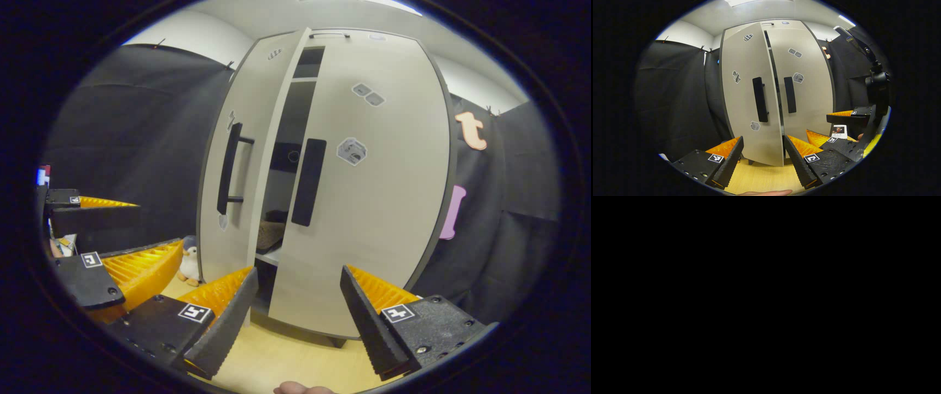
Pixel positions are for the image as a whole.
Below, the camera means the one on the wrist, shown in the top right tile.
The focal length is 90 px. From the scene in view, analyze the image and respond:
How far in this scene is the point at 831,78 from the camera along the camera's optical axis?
32.0 cm

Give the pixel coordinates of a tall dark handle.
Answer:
[760,99]

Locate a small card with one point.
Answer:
(839, 131)

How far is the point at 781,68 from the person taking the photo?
14.10 inches

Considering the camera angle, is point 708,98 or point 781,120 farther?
point 708,98

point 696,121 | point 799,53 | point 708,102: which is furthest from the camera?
point 708,102

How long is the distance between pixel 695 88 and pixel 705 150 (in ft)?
2.653

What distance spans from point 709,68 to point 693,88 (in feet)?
1.463

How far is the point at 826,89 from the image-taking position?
33.3 cm

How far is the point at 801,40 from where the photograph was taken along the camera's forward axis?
32.4 cm

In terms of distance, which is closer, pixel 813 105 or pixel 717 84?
pixel 813 105

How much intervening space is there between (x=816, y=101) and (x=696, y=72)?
1.260m

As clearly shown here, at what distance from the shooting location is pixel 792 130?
0.374 meters

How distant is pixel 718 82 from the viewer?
101.0 cm

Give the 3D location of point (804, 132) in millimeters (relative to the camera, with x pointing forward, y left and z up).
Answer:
(367, -183, -180)

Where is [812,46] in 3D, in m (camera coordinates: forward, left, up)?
(0.318, -0.234, 0.307)

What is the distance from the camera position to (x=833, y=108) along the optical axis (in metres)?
0.331

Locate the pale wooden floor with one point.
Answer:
(761, 176)

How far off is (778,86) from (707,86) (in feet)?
3.372

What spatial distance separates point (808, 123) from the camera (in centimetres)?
36.2
